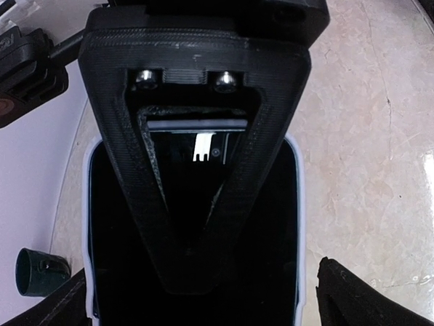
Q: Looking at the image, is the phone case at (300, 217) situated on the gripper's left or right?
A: right
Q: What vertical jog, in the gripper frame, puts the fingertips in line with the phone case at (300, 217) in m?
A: 0.033 m up
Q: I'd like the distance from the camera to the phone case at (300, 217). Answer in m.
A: 0.078 m
